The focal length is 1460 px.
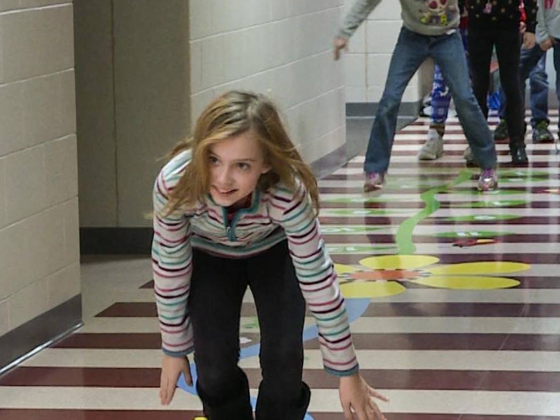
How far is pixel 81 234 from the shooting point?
6986 millimetres

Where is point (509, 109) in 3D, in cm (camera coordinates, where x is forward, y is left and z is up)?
(903, -143, 63)

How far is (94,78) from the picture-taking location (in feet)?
22.4

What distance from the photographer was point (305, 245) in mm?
3007

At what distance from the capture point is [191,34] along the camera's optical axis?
22.1 ft

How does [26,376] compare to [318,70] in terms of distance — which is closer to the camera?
[26,376]

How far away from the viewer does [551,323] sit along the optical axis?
5.25 m

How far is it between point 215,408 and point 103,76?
3770 millimetres

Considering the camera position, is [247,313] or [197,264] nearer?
[197,264]

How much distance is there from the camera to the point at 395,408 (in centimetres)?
430

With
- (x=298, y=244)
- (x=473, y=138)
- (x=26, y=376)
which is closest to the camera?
(x=298, y=244)

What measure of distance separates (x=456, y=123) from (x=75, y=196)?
6.90 meters

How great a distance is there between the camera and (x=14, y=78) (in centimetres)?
485

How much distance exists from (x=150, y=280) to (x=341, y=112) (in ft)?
12.7

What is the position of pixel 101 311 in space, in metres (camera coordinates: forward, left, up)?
(5.74, 0.70, -0.40)

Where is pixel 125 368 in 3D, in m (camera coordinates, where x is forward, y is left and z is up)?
(4.86, 0.51, -0.53)

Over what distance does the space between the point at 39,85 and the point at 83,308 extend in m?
1.11

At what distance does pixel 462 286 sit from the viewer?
595cm

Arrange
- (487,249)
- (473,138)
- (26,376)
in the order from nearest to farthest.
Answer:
(26,376)
(487,249)
(473,138)

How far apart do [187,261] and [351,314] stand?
2478 mm

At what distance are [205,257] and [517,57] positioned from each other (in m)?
6.16

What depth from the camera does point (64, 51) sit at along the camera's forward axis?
17.2ft

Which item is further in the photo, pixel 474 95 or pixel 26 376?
pixel 474 95
